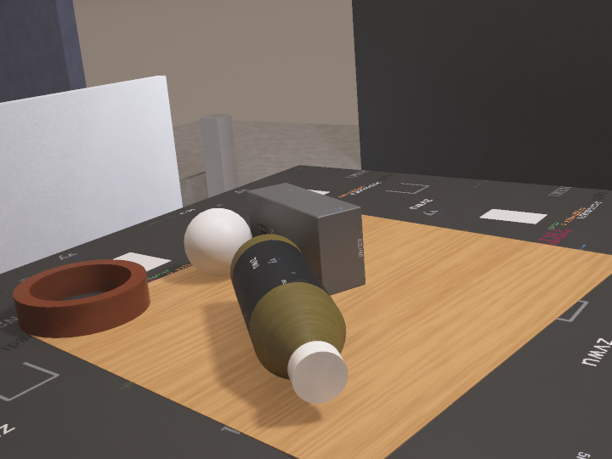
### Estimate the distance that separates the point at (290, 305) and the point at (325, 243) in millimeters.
~138 mm.

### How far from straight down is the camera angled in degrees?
~73°.

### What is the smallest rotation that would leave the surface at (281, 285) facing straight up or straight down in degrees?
~12°.

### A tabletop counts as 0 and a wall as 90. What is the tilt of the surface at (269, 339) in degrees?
~70°.

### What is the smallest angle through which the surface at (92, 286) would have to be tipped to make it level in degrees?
~90°.

